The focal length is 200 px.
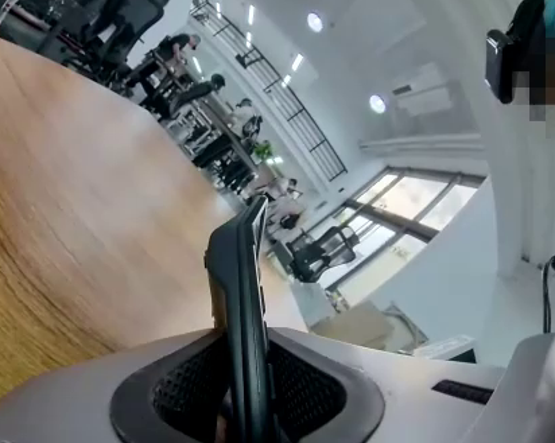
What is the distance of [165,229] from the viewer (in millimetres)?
269

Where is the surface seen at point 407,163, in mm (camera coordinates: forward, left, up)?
(5641, -3871, 1695)

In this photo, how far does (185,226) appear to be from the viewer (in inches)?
13.34

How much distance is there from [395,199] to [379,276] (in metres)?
2.351

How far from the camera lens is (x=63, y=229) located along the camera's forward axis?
10.9 cm

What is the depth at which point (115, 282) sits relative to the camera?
13.2cm

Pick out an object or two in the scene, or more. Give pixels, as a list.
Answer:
- calculator (240, 331)

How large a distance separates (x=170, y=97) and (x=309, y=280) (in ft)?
9.048

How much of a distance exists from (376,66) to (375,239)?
13.809 ft

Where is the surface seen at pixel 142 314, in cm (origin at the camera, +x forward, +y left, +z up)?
(13.8, 11.2, -8.0)

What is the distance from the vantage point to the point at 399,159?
5.845 m

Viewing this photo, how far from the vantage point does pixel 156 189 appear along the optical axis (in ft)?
1.084

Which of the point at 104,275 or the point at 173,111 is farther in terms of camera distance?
the point at 173,111

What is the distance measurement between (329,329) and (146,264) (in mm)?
2834

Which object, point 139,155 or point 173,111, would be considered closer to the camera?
point 139,155

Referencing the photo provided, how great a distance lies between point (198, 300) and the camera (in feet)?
0.753

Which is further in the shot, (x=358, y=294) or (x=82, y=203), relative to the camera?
(x=358, y=294)

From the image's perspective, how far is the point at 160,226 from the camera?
261 mm
